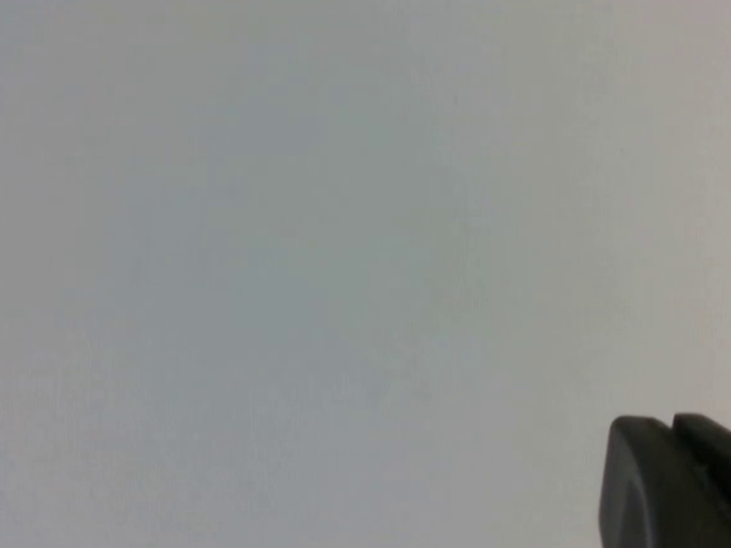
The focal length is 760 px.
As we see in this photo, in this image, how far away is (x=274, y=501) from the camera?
16.19 inches

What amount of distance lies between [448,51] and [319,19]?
2.71 inches

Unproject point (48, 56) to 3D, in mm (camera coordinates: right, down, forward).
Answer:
(-165, -114, 404)

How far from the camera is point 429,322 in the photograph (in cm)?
40.4

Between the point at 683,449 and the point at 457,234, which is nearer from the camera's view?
the point at 683,449

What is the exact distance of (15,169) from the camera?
1.336ft

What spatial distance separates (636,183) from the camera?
15.67 inches

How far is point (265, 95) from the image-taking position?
40.1 cm

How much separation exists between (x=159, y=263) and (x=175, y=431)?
0.091 metres

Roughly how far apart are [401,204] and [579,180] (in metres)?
0.093

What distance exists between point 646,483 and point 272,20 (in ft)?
1.165

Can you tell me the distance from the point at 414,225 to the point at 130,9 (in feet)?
0.607

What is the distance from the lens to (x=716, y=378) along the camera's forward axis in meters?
0.401

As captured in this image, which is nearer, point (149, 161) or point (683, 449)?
point (683, 449)

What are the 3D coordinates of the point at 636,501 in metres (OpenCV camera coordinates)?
(0.033, 0.028, 0.095)

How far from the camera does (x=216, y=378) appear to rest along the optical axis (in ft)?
1.342

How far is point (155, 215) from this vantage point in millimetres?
406

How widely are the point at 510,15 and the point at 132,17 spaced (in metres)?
0.195

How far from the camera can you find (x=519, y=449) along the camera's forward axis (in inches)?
16.00

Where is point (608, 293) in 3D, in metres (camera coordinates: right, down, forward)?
(0.127, 0.010, 0.401)

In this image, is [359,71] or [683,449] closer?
[683,449]
